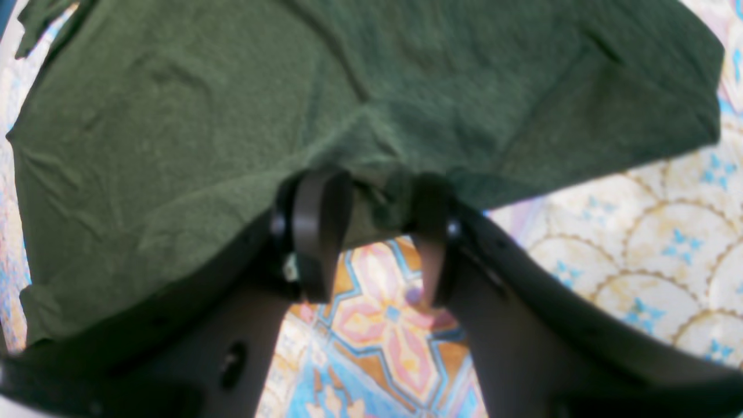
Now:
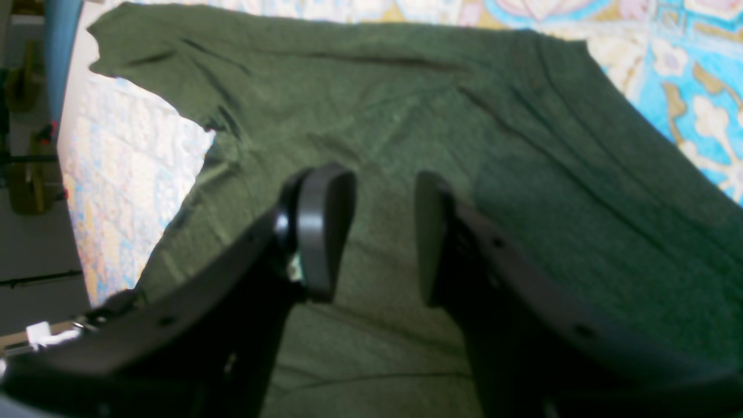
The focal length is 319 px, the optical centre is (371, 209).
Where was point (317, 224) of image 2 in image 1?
moved
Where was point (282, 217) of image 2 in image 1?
on the gripper
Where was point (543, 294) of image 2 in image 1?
on the gripper
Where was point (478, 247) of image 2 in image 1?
on the gripper
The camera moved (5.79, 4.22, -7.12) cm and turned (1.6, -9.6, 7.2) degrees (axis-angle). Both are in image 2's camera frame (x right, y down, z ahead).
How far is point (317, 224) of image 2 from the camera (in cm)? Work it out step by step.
In image 1: it moved, so can't triangulate
Depth ≈ 8.4 cm
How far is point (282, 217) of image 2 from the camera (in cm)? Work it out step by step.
In image 1: it moves with the camera, so can't triangulate
Depth ≈ 8.6 cm
